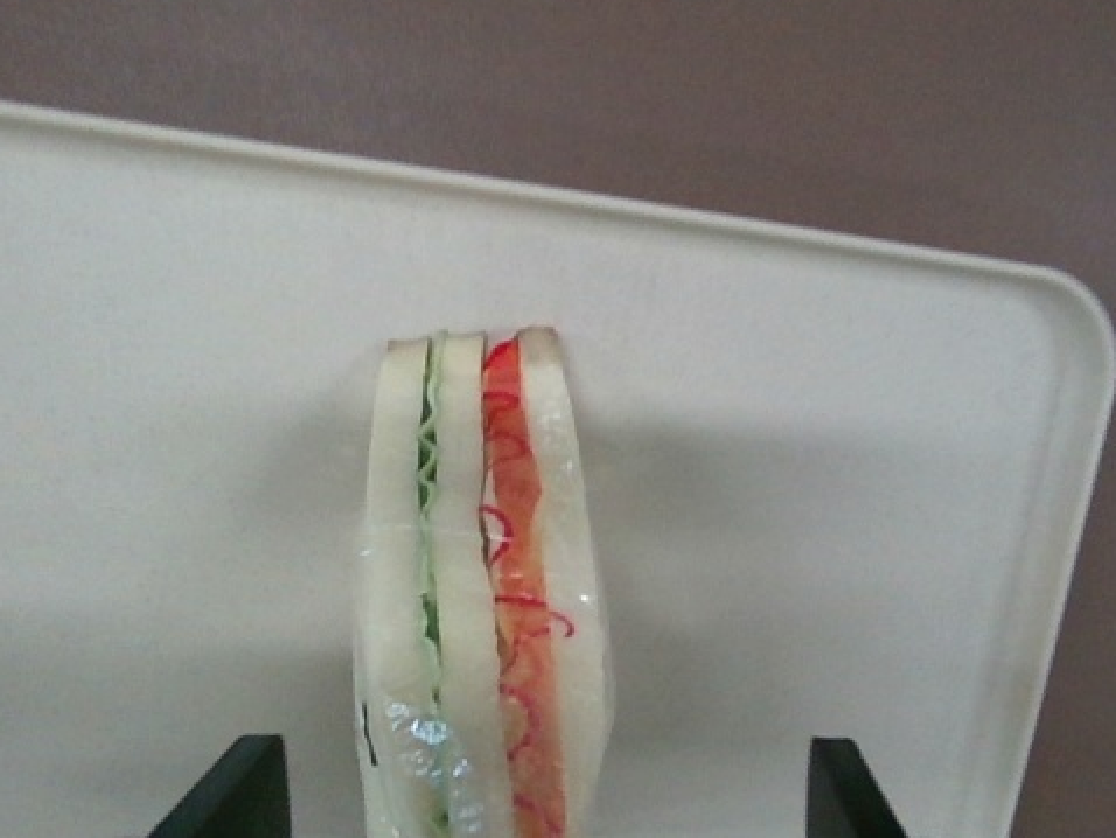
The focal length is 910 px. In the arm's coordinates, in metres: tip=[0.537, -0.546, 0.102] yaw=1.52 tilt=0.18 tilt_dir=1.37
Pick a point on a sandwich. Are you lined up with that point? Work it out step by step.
Sandwich: at (479, 617)
Going straight down, the gripper lands at: (542, 698)
Error right in the picture ≈ -0.012 m
Error up in the picture ≈ 0.017 m
Picture right, in the arm's axes = (cos(yaw), sin(yaw)) = (cos(1.52), sin(1.52)) = (0.051, 0.999)
Picture up, in the arm's axes = (-sin(yaw), cos(yaw)) = (-0.999, 0.051)
Move = error right × picture right + error up × picture up = -0.012 × (0.051, 0.999) + 0.017 × (-0.999, 0.051) = (-0.018, -0.011) m
Target = tip + move = (0.537, -0.546) + (-0.018, -0.011) = (0.519, -0.557) m
Length of the move = √((-0.018)² + (-0.011)²) = 0.021 m
Lined up (within 0.02 m)? 0.021 ≥ 0.02, so no
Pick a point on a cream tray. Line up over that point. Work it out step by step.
Cream tray: at (103, 358)
Going straight down, the gripper lands at: (542, 698)
Error right in the picture ≈ -0.099 m
Error up in the picture ≈ 0.066 m
Picture right, in the arm's axes = (cos(yaw), sin(yaw)) = (cos(1.52), sin(1.52)) = (0.051, 0.999)
Picture up, in the arm's axes = (-sin(yaw), cos(yaw)) = (-0.999, 0.051)
Move = error right × picture right + error up × picture up = -0.099 × (0.051, 0.999) + 0.066 × (-0.999, 0.051) = (-0.071, -0.096) m
Target = tip + move = (0.537, -0.546) + (-0.071, -0.096) = (0.466, -0.642) m
Length of the move = √((-0.071)² + (-0.096)²) = 0.119 m
Lined up before the move (within 0.02 m)? 0.119 ≥ 0.02, so no
